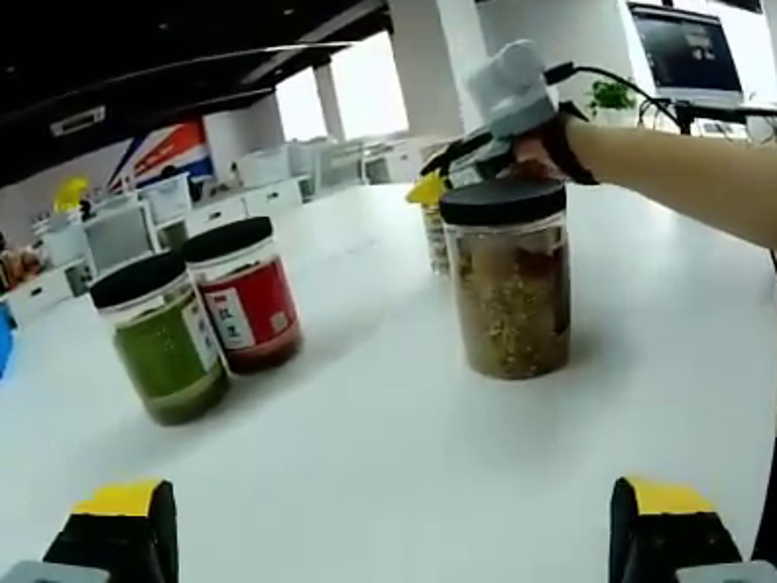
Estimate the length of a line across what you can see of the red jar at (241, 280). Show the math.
Actual span ≈ 12.8 cm
Endpoints: (224, 227), (270, 368)
Span in the image = √((270 - 224)² + (368 - 227)²) = 148 px
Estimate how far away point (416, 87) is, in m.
4.29
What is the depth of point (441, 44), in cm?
380.8
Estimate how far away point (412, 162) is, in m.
3.27
